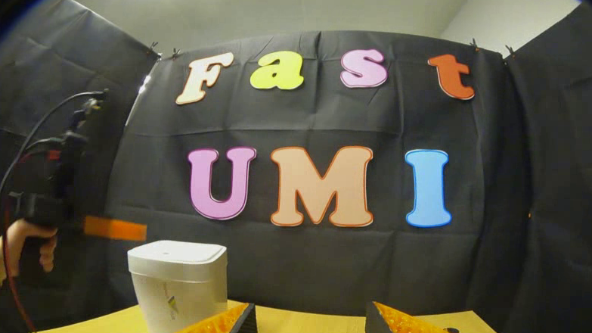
Report the depth value at the point at column 145, row 250. (Unit: mm)
470
whats closer to the camera the point at column 418, row 84 or the point at column 196, row 59
point at column 418, row 84
What distance separates the point at column 405, row 180 from the camera? (Unit: mm)
829
Compute the depth of the point at column 267, row 306 in camera coordinates. (Unit: mm)
784
I'm checking: the point at column 310, row 220 further than 2000 mm from the camera? Yes or no?
No.
Tell me the distance from the camera to the point at column 487, row 170. (Unit: mm)
768
